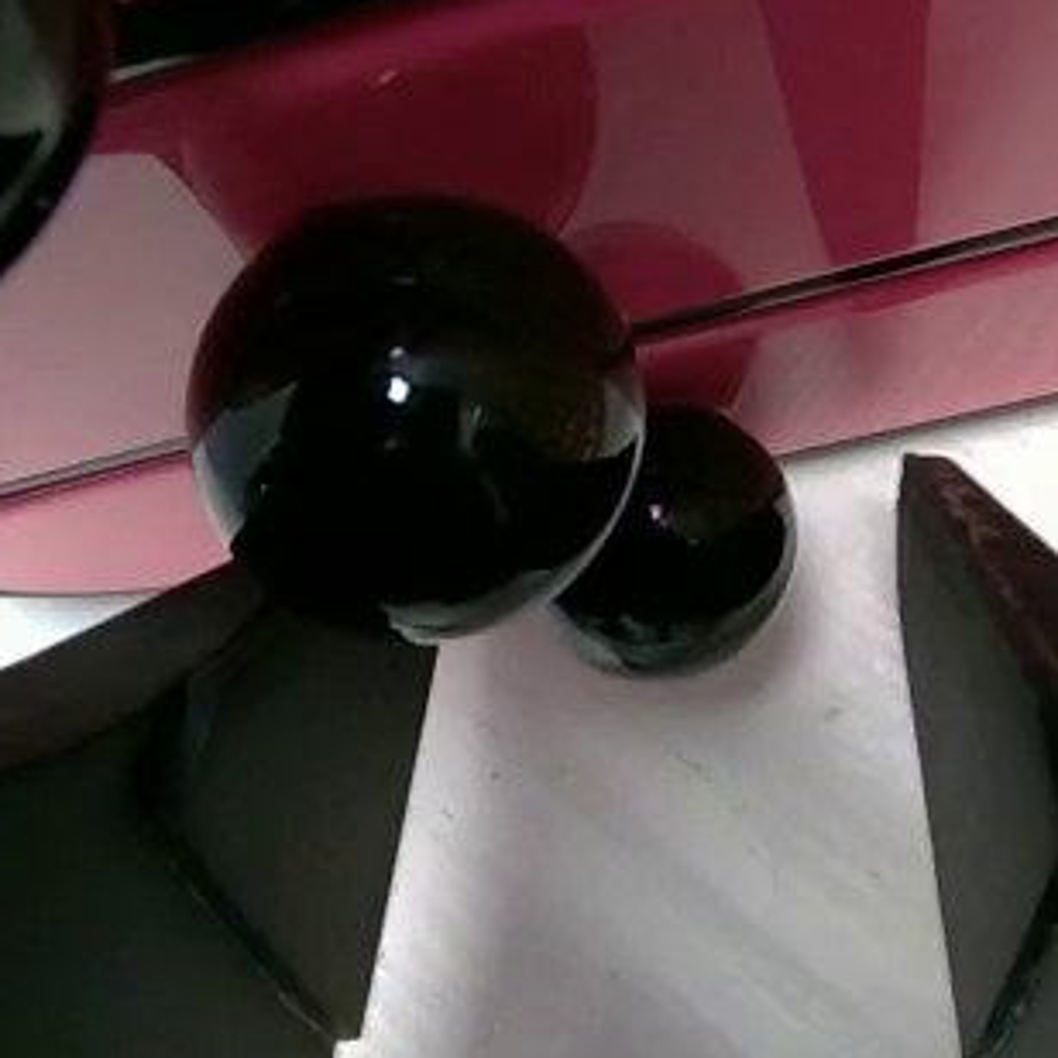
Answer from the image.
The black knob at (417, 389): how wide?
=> Approximately 3.0 cm.
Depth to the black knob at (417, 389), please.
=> Approximately 8.4 cm.
